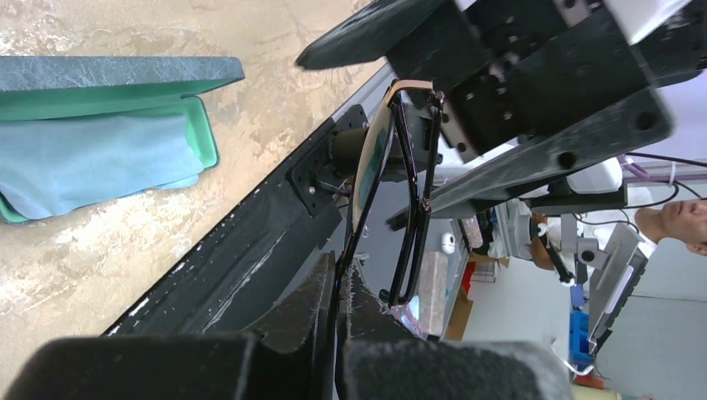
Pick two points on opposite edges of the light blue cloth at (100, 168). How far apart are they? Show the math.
Physical span ~ 6.2 cm
Opposite edges: (98, 117), (102, 201)
Span in the image = sqrt((102 - 98)**2 + (201 - 117)**2) = 84 px
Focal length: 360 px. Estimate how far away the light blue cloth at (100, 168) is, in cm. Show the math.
Distance = focal length * physical span / span in the image = 360 * 6.2 / 84 = 26.6 cm
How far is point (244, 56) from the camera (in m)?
0.388
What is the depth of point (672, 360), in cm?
216.8
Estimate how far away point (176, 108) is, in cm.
31.0
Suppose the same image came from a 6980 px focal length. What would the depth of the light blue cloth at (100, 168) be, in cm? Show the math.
Distance = focal length * physical span / span in the image = 6980 * 6.2 / 84 = 515.2 cm
